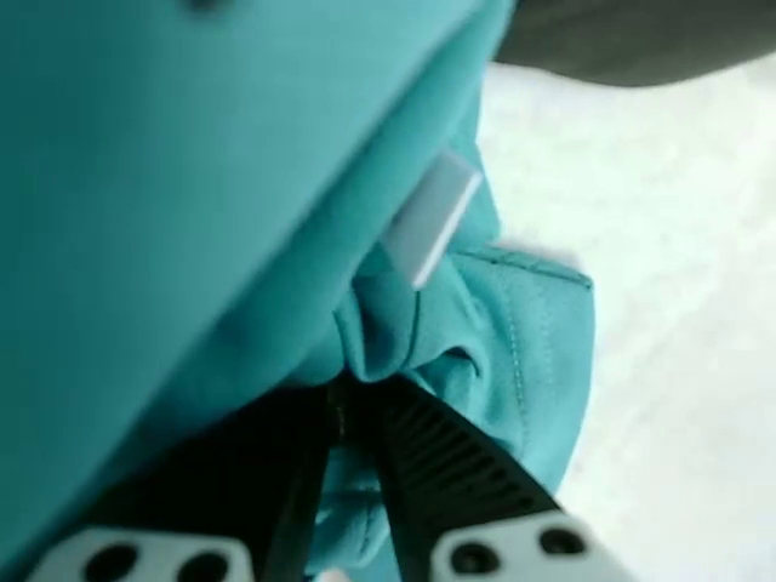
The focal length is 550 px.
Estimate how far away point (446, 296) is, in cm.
8.4
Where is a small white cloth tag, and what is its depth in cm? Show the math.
Location: (421, 229)
Endpoints: (397, 269), (465, 160)
Size in the image = √((465 - 397)² + (269 - 160)²) = 128 px
Physical size ≈ 1.1 cm
Depth = focal length × physical size / size in the image = 550 × 1.1 / 128 = 4.7 cm
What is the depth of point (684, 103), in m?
0.079
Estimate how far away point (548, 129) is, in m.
0.080
